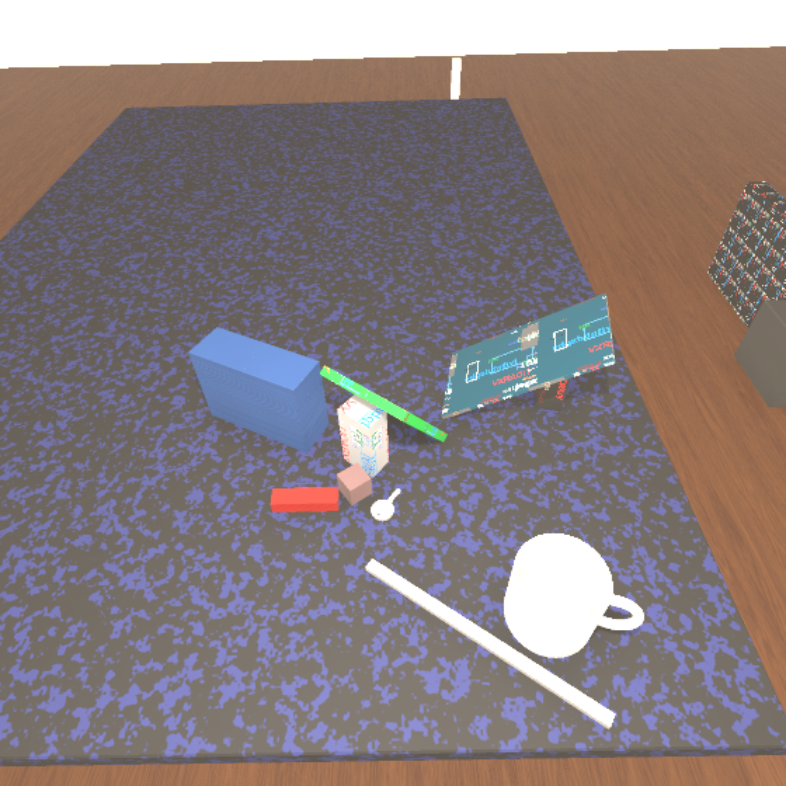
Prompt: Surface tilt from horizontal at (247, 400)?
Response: ~90 degrees.

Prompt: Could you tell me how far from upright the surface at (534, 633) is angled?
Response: ~0 degrees.

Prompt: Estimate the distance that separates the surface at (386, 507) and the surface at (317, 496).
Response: ~0.08 m.

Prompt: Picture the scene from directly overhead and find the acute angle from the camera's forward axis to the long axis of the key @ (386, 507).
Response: ~28 degrees.

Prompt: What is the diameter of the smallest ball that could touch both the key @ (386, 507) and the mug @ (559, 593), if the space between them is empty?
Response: ~0.16 m.

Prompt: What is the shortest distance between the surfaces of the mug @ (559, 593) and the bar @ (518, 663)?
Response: ~0.01 m.

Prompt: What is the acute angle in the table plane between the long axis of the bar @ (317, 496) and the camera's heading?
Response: ~89 degrees.

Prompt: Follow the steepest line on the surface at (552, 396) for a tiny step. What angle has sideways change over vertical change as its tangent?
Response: ~0 degrees.

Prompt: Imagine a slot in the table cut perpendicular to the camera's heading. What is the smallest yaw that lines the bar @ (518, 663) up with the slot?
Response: ~35 degrees.

